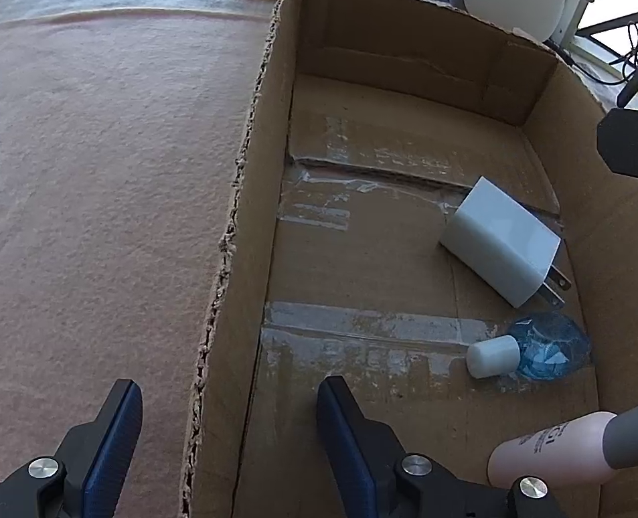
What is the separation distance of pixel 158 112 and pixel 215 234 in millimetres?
89

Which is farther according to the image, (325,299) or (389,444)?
(325,299)

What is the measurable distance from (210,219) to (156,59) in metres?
0.14

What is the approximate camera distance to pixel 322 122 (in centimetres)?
20.2

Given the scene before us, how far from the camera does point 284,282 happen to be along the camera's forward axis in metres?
0.15

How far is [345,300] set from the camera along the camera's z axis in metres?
0.15

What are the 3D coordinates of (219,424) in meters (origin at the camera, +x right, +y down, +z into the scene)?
(-0.021, 0.036, 0.083)

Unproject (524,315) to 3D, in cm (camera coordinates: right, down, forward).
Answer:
(9.2, 2.3, 16.5)

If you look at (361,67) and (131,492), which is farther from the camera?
(361,67)

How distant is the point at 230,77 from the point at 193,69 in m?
0.03

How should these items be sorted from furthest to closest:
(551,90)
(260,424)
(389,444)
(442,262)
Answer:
(551,90)
(442,262)
(260,424)
(389,444)

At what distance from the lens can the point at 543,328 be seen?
147mm

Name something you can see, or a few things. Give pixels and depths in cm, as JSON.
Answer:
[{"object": "pink mat", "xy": [3, 238], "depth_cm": 14.1}]

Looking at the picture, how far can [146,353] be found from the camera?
13.0cm

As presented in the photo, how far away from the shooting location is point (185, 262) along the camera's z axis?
153 mm

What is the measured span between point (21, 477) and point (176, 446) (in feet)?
0.20

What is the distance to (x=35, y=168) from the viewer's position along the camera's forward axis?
164 millimetres

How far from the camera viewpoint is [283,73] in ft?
0.55
